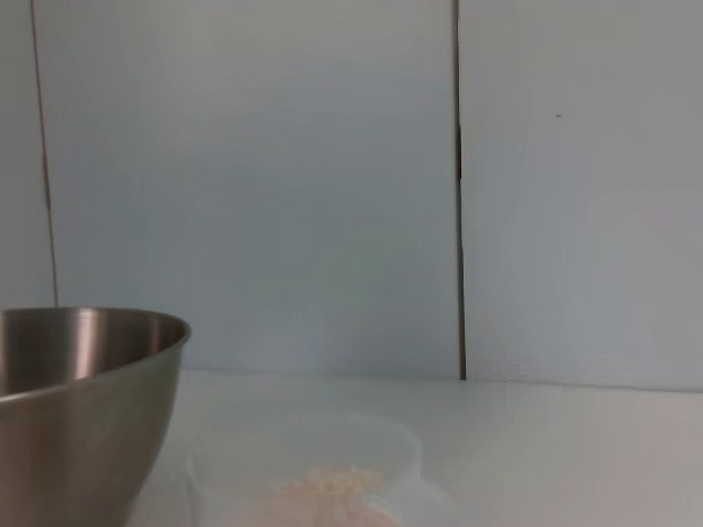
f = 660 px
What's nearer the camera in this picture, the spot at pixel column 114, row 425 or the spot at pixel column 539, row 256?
the spot at pixel column 114, row 425

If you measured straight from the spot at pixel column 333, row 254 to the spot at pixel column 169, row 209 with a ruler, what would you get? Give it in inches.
6.4 inches

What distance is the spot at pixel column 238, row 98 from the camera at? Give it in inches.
22.8 inches

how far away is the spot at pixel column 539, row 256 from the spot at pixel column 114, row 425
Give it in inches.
14.3 inches

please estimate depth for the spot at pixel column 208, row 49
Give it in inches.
22.9 inches

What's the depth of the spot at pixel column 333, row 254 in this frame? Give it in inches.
22.9 inches

